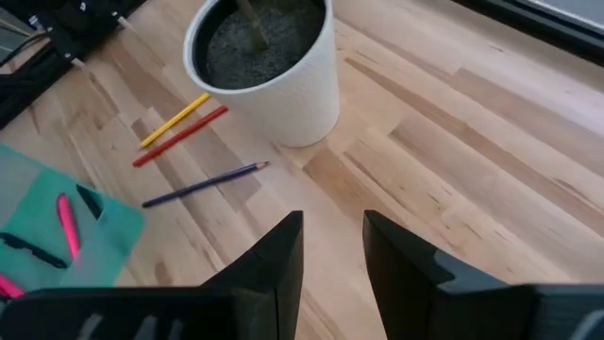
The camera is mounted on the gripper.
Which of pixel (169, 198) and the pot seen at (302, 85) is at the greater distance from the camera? Of pixel (169, 198) and the pot seen at (302, 85), the more distant from the viewpoint is pixel (169, 198).
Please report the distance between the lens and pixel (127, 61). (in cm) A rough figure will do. The camera is separated from pixel (127, 61) by 51 centimeters.
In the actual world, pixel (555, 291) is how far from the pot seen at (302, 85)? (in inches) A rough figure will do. Pixel (555, 291) and the pot seen at (302, 85) are 9 inches apart.
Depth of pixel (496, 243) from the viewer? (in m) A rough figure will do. The range from the camera to pixel (496, 243) is 0.27 meters.
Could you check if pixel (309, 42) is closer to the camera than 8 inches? Nope.
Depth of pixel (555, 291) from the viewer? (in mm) The range from the camera to pixel (555, 291) is 35 millimeters.
